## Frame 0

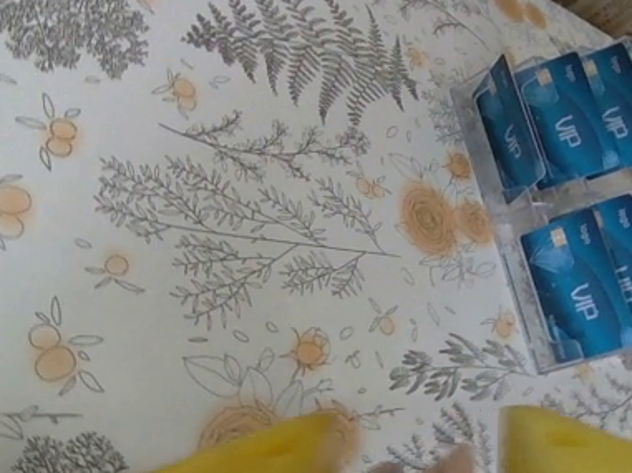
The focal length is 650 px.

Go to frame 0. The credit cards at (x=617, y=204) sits 404 millimetres from the camera.
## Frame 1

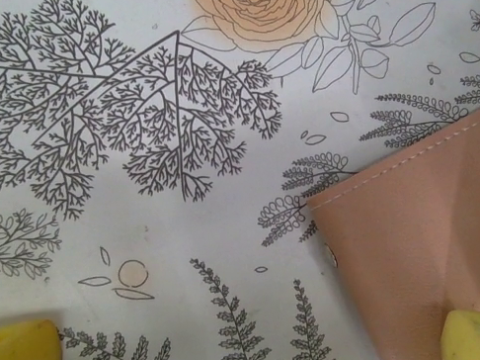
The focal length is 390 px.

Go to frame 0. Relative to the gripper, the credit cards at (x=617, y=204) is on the right.
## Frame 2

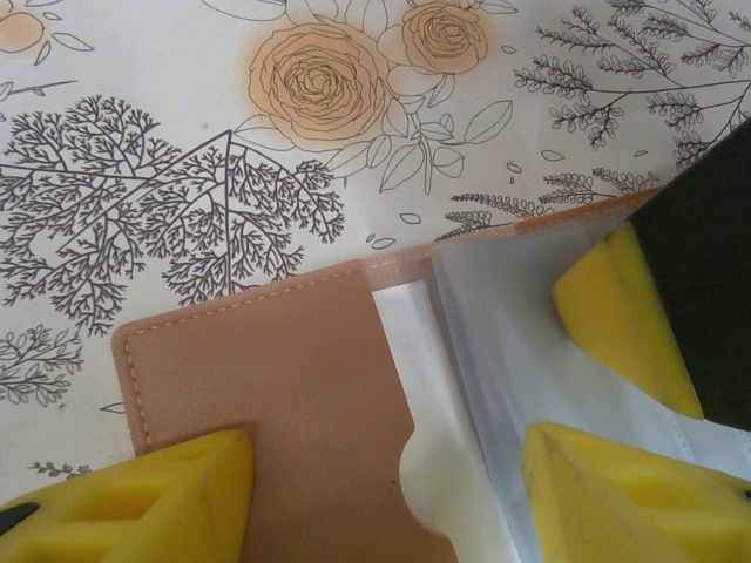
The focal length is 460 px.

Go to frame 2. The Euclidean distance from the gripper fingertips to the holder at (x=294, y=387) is 26 millimetres.
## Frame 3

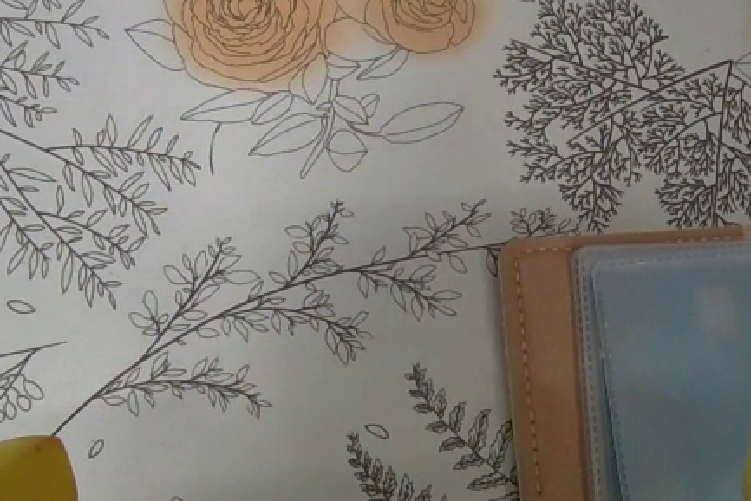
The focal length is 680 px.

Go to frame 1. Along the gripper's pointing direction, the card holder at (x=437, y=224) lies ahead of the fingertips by 22 millimetres.
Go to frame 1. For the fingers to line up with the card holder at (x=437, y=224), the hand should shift 52 millimetres right.
